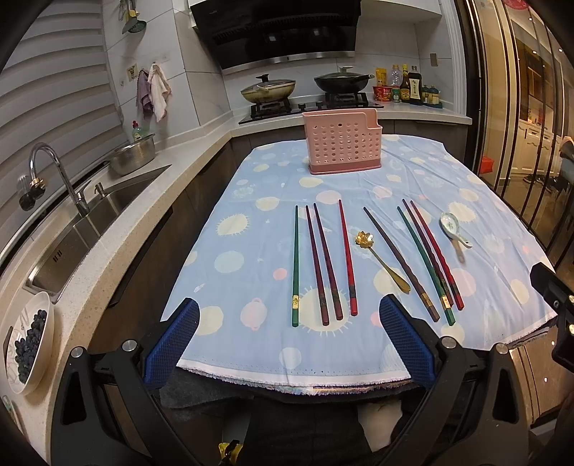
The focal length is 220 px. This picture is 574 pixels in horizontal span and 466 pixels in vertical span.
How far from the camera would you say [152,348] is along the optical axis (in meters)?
0.06

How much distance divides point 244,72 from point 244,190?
1238 millimetres

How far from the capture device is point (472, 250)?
0.26 metres

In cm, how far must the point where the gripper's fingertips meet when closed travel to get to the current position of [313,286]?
14.7

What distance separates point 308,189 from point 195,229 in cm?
36.6

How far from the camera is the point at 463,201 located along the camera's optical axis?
1.154 ft

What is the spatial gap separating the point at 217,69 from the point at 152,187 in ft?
3.76

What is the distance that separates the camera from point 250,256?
33.2 centimetres

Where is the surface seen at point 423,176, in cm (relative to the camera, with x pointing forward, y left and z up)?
(44.7, -32.7, 13.6)

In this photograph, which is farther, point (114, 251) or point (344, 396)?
point (114, 251)

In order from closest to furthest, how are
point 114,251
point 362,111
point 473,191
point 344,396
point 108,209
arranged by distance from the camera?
point 344,396
point 114,251
point 473,191
point 362,111
point 108,209

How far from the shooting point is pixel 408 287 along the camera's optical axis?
23.7 centimetres

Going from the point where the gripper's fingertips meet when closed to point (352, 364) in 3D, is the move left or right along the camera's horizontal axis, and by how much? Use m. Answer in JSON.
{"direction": "right", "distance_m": 0.065}

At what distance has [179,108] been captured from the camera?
0.86m

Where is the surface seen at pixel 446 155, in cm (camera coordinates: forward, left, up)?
(54.0, -50.9, 24.7)

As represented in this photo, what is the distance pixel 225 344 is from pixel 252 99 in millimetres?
1200

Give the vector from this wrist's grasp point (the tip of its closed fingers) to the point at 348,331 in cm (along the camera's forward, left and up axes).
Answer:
(8.4, -6.5, -7.1)

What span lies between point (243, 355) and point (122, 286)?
26.2cm

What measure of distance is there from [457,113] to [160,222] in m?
1.52

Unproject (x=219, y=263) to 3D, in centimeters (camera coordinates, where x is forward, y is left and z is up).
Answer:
(33.1, 10.7, -4.8)

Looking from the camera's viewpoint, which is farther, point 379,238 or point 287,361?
point 379,238

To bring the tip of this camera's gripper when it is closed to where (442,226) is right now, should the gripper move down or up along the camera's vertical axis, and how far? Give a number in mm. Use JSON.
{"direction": "up", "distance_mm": 46}

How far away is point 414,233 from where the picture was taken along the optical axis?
308 mm

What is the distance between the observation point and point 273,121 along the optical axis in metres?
0.92

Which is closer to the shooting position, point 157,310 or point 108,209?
point 157,310

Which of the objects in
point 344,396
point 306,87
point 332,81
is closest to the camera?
point 344,396

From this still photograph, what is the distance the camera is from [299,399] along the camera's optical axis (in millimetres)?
180
